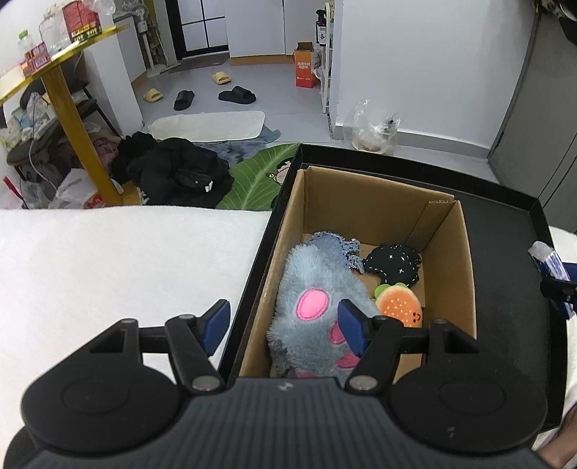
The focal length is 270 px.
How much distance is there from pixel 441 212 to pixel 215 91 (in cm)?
178.1

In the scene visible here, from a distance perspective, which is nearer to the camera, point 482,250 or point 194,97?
point 482,250

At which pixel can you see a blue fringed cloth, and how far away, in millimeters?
(343, 245), 269 millimeters

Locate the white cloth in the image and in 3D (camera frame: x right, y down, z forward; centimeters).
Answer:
(108, 260), at (-23.1, 2.6, 29.8)

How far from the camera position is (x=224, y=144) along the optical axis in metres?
1.172

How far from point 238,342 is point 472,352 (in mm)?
205

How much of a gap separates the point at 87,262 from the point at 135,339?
313 millimetres

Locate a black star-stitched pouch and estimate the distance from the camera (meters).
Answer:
(395,263), 0.252 meters

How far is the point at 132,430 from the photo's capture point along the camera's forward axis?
39 millimetres

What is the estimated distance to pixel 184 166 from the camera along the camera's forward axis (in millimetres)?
874

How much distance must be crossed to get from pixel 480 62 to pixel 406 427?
4.411 ft

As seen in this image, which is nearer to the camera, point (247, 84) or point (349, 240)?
point (349, 240)

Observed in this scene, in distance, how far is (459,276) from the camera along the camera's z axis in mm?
186

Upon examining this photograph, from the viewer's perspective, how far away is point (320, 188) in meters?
0.244

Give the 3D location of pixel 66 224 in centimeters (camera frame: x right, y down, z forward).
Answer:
(-36.3, -2.6, 33.6)

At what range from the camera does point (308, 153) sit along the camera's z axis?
36.7 cm

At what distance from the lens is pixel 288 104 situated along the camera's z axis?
139.2 cm

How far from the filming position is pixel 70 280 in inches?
11.02

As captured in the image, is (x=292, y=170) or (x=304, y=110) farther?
(x=304, y=110)

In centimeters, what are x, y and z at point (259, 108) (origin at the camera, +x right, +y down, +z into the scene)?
(-13.8, -74.0, 137.5)

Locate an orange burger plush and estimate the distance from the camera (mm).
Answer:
[400, 307], 216 mm
